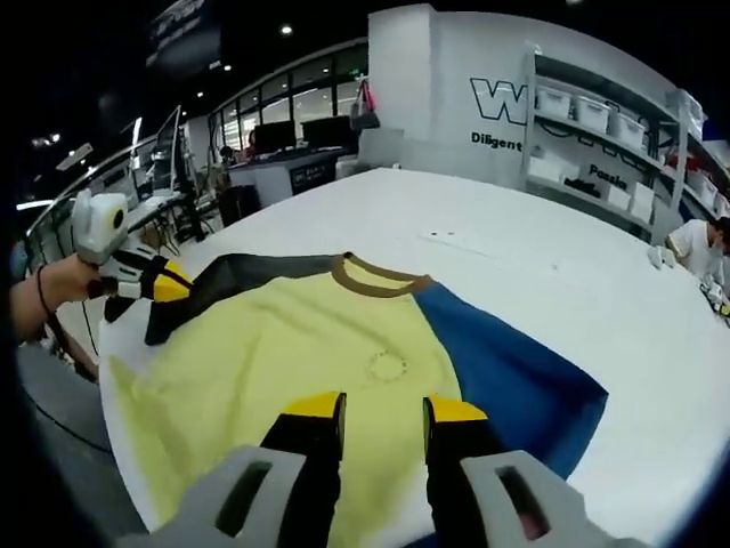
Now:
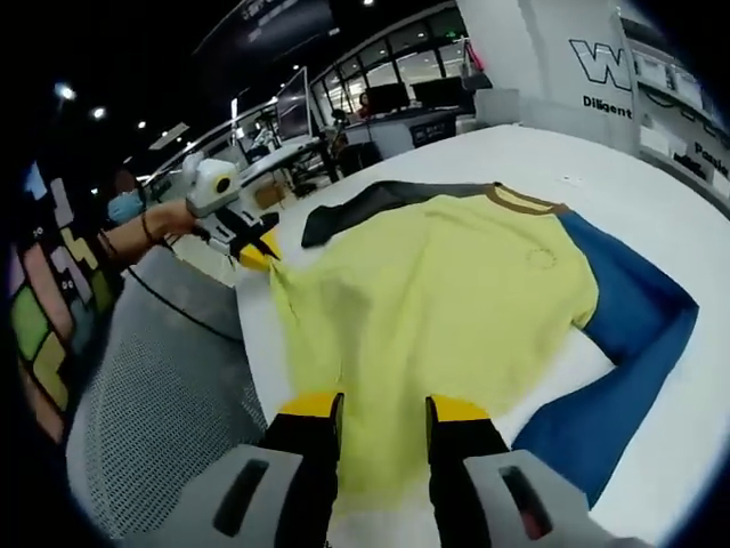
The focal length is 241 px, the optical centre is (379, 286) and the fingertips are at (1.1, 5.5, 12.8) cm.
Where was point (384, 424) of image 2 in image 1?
out of view
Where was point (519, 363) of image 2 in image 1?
[357, 516]
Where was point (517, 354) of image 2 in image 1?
[353, 508]
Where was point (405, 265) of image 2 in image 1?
[229, 385]
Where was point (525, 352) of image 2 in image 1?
[362, 506]
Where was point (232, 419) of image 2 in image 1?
out of view
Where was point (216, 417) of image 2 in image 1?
out of view
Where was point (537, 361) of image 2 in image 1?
[377, 514]
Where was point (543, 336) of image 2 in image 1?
[382, 488]
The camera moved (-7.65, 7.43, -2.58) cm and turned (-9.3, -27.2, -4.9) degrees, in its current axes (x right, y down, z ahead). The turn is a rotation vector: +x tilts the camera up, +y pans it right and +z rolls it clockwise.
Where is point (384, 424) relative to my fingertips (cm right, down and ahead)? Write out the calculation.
In image 1: out of view, so can't triangulate
Depth ≈ 15.1 cm
Right of the camera ≈ 0.4 cm
Down from the camera ≈ 9.8 cm
Offset = (right, down, depth) - fingertips = (0.4, 9.8, 15.1) - (1.1, 5.5, 12.8) = (-0.7, 4.3, 2.3) cm
If I closed now, would that point be between the fingertips? no
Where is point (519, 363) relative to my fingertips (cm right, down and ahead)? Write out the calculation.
In image 1: (357, 516)
Lens distortion: too large to triangulate
Depth ≈ 14.5 cm
Right of the camera ≈ 10.0 cm
Down from the camera ≈ 5.5 cm
Offset = (right, down, depth) - fingertips = (10.0, 5.5, 14.5) - (1.1, 5.5, 12.8) = (8.9, 0.0, 1.7) cm
If I closed now, would that point be between the fingertips? no
